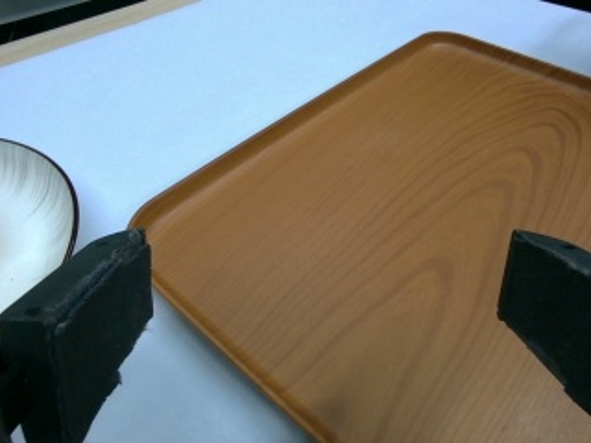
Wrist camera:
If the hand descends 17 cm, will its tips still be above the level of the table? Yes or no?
no
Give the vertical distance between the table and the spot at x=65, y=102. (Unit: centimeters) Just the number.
0.0
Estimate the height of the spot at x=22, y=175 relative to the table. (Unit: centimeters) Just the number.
2.2
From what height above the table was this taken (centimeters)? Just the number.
17.7
